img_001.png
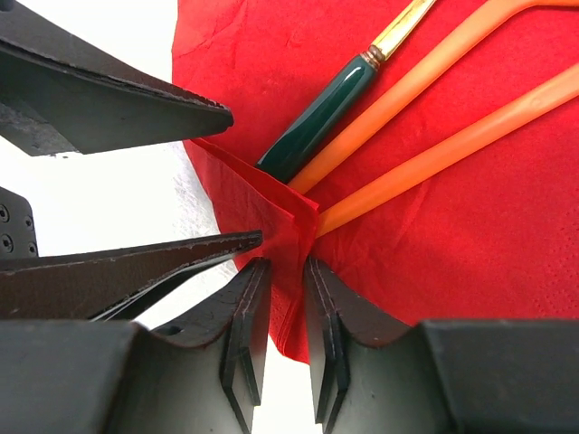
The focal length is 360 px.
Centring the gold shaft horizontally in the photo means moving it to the left.
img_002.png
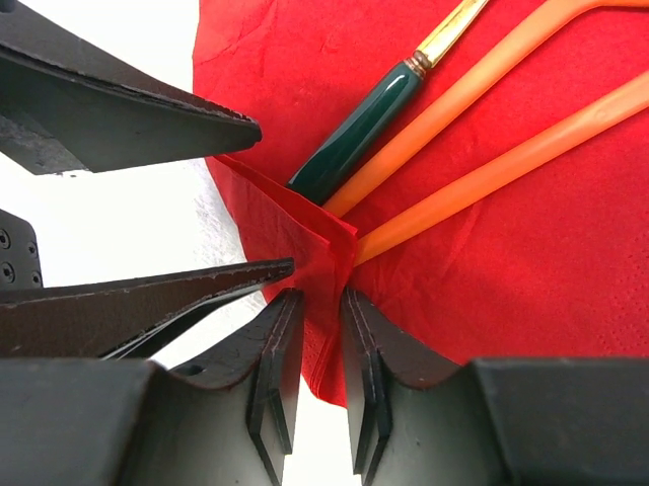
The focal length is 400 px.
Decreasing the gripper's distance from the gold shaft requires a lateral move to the right.
